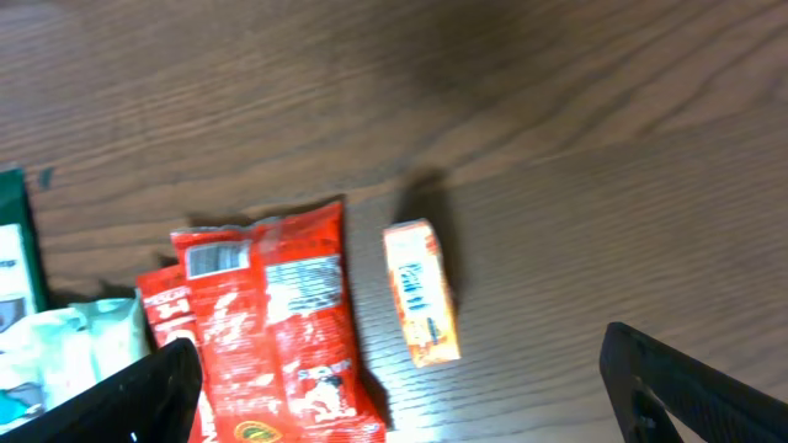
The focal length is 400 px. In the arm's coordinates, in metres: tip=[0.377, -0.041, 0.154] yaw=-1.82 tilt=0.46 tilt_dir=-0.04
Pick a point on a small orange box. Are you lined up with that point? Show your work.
Small orange box: pixel (416, 276)
Where the gripper would land: (413, 291)
Gap right in the image ≈ 0.001 m
Gap up in the image ≈ 0.008 m
Image right, in the arm's axes = (cos(yaw), sin(yaw)) = (cos(-1.82), sin(-1.82)) = (-0.247, -0.969)
Image up, in the arm's axes = (-sin(yaw), cos(yaw)) = (0.969, -0.247)
Move = gap right · image right + gap up · image up = 0.001 · (-0.247, -0.969) + 0.008 · (0.969, -0.247) = (0.008, -0.003) m
New position = tip + move = (0.377, -0.041) + (0.008, -0.003) = (0.385, -0.044) m
Length of the move = √(0.008² + (-0.003)²) = 0.009 m
Lined up (within 0.02 m)? 0.009 < 0.02, so yes
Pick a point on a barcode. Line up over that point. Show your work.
Barcode: pixel (217, 257)
Where the gripper would land: (413, 291)
Gap right in the image ≈ -0.121 m
Gap up in the image ≈ 0.014 m
Image right, in the arm's axes = (cos(yaw), sin(yaw)) = (cos(-1.82), sin(-1.82)) = (-0.247, -0.969)
Image up, in the arm's axes = (-sin(yaw), cos(yaw)) = (0.969, -0.247)
Move = gap right · image right + gap up · image up = -0.121 · (-0.247, -0.969) + 0.014 · (0.969, -0.247) = (0.043, 0.114) m
New position = tip + move = (0.377, -0.041) + (0.043, 0.114) = (0.420, 0.073) m
Length of the move = √(0.043² + 0.114²) = 0.122 m
Lined up before the move (within 0.02 m)? 0.122 ≥ 0.02, so no
